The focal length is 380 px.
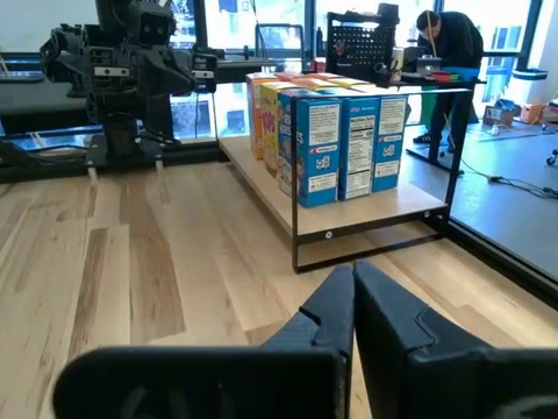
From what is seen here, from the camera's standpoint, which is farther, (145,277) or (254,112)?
(254,112)

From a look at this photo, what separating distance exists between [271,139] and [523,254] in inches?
77.67

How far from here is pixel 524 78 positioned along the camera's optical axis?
4517 mm

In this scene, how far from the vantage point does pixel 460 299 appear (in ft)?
1.151

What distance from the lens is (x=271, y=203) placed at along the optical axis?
0.459 meters

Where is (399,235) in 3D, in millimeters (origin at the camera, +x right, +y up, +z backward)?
(152, -33, -464)

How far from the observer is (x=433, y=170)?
3.106 meters

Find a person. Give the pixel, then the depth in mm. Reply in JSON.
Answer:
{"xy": [444, 47], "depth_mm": 2970}

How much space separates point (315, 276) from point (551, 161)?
371.2 cm

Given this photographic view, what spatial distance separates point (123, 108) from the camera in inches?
26.12

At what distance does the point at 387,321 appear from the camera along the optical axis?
0.222 ft

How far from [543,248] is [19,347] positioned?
7.725 feet

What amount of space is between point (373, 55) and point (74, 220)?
2307mm

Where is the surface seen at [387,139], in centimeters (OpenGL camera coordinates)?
(13.4, 8.6, -45.2)

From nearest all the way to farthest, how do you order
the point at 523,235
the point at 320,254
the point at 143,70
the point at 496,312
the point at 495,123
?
the point at 496,312 → the point at 320,254 → the point at 143,70 → the point at 523,235 → the point at 495,123

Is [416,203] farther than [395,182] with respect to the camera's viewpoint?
No

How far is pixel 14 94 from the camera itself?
3.363 ft

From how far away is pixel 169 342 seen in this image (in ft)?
1.045
